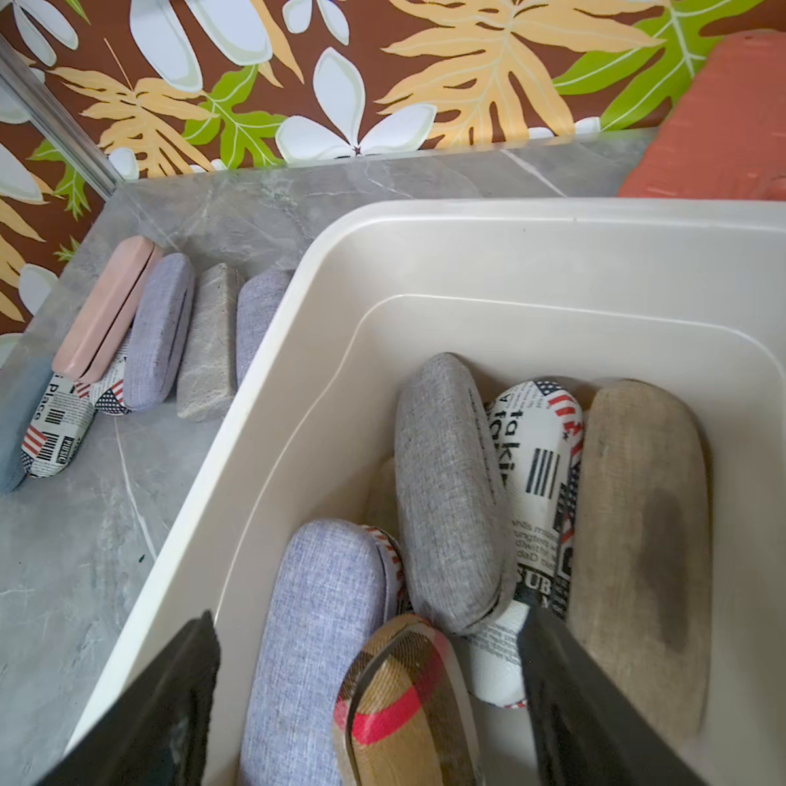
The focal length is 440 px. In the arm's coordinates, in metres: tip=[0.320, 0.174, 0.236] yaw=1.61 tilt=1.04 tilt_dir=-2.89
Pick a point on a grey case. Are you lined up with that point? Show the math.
Grey case: at (449, 491)
Going straight down, the gripper lands at: (441, 659)
Offset right in the image ≈ 0.009 m
Offset up in the image ≈ 0.067 m
Image right, in the arm's axes = (cos(yaw), sin(yaw)) = (cos(1.61), sin(1.61)) = (-0.039, 0.999)
Image up, in the arm's axes = (-sin(yaw), cos(yaw)) = (-0.999, -0.039)
Move = offset right × image right + offset up × image up = 0.009 × (-0.039, 0.999) + 0.067 × (-0.999, -0.039) = (-0.067, 0.006) m
New position = tip + move = (0.320, 0.174) + (-0.067, 0.006) = (0.253, 0.180) m
Length of the move = √((-0.067)² + 0.006²) = 0.067 m
Lined up (within 0.02 m)? 0.067 ≥ 0.02, so no
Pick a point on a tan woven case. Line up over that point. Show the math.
Tan woven case: at (640, 545)
Going straight down, the gripper lands at: (441, 659)
Offset right in the image ≈ 0.089 m
Offset up in the image ≈ 0.044 m
Image right, in the arm's axes = (cos(yaw), sin(yaw)) = (cos(1.61), sin(1.61)) = (-0.039, 0.999)
Image up, in the arm's axes = (-sin(yaw), cos(yaw)) = (-0.999, -0.039)
Move = offset right × image right + offset up × image up = 0.089 × (-0.039, 0.999) + 0.044 × (-0.999, -0.039) = (-0.047, 0.087) m
New position = tip + move = (0.320, 0.174) + (-0.047, 0.087) = (0.273, 0.261) m
Length of the move = √((-0.047)² + 0.087²) = 0.099 m
Lined up before moving (within 0.02 m)? 0.099 ≥ 0.02, so no
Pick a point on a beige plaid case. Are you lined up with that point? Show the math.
Beige plaid case: at (400, 709)
Going straight down, the gripper lands at: (441, 659)
Offset right in the image ≈ -0.015 m
Offset up in the image ≈ -0.014 m
Image right, in the arm's axes = (cos(yaw), sin(yaw)) = (cos(1.61), sin(1.61)) = (-0.039, 0.999)
Image up, in the arm's axes = (-sin(yaw), cos(yaw)) = (-0.999, -0.039)
Move = offset right × image right + offset up × image up = -0.015 × (-0.039, 0.999) + (-0.014) × (-0.999, -0.039) = (0.015, -0.014) m
New position = tip + move = (0.320, 0.174) + (0.015, -0.014) = (0.335, 0.160) m
Length of the move = √(0.015² + (-0.014)²) = 0.021 m
Lined up (within 0.02 m)? 0.021 ≥ 0.02, so no
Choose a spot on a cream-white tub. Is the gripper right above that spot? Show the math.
Cream-white tub: at (613, 219)
Going straight down, the gripper lands at: (441, 659)
Offset right in the image ≈ 0.093 m
Offset up in the image ≈ 0.143 m
Image right, in the arm's axes = (cos(yaw), sin(yaw)) = (cos(1.61), sin(1.61)) = (-0.039, 0.999)
Image up, in the arm's axes = (-sin(yaw), cos(yaw)) = (-0.999, -0.039)
Move = offset right × image right + offset up × image up = 0.093 × (-0.039, 0.999) + 0.143 × (-0.999, -0.039) = (-0.146, 0.087) m
New position = tip + move = (0.320, 0.174) + (-0.146, 0.087) = (0.174, 0.261) m
Length of the move = √((-0.146)² + 0.087²) = 0.170 m
Lined up (within 0.02 m)? 0.170 ≥ 0.02, so no
